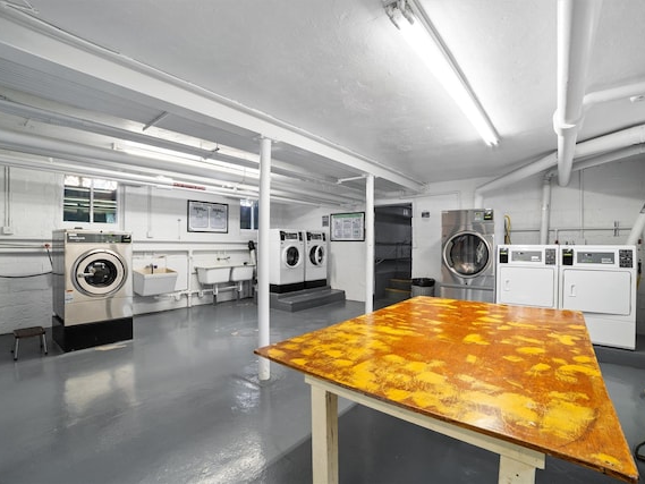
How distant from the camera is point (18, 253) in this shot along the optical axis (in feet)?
14.8

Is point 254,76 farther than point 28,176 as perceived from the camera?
No

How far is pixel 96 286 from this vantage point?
398 centimetres

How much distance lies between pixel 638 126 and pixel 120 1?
461 cm

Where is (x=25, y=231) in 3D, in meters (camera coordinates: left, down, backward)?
(4.44, -0.15, -4.52)

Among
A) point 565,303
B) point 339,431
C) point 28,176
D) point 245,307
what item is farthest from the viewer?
point 245,307

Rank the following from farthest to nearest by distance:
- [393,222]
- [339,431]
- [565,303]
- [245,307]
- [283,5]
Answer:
[393,222], [245,307], [565,303], [339,431], [283,5]

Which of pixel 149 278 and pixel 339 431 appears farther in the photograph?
pixel 149 278

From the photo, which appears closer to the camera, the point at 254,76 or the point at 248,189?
the point at 254,76

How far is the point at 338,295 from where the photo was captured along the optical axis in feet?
22.7

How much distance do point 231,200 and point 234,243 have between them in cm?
103

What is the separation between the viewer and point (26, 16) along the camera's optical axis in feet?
5.55

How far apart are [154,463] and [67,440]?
0.76 meters

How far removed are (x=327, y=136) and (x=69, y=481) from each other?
3.54 m

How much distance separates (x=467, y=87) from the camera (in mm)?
2296

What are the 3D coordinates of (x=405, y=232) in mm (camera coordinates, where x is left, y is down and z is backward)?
(-2709, -294, -9461)

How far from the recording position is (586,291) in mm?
3483

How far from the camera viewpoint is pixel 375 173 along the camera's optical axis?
15.2ft

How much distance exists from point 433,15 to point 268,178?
1921mm

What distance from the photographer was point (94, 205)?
17.0 feet

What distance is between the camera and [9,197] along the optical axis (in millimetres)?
4398

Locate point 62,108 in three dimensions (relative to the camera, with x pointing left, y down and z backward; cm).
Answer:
(252, -130, -293)

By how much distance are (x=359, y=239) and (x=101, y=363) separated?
5.24 m
